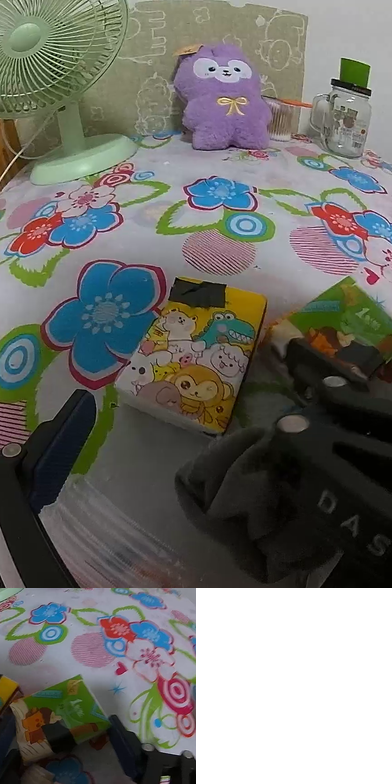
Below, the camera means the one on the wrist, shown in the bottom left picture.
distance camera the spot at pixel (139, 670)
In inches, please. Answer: I'd say 6.7 inches.
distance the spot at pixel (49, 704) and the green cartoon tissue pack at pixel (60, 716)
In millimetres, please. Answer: About 14 millimetres apart.
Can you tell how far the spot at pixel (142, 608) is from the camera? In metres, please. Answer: About 0.255 metres from the camera.
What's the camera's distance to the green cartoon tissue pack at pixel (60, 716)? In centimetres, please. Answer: Its depth is about 11.0 centimetres.
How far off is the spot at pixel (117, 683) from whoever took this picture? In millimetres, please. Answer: 157 millimetres or so.
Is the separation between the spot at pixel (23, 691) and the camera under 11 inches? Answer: Yep
